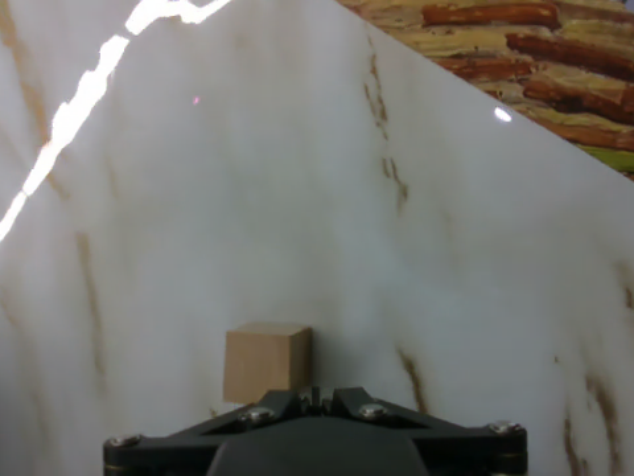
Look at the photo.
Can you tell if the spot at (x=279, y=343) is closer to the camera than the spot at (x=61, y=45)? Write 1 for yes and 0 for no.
1
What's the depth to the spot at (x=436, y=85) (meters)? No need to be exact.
0.27
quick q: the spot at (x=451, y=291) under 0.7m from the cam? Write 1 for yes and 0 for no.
1
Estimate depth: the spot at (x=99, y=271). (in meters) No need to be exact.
0.31
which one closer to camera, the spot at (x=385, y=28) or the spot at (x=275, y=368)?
spot at (x=275, y=368)
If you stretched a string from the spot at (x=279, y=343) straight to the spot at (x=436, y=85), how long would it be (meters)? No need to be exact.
0.14
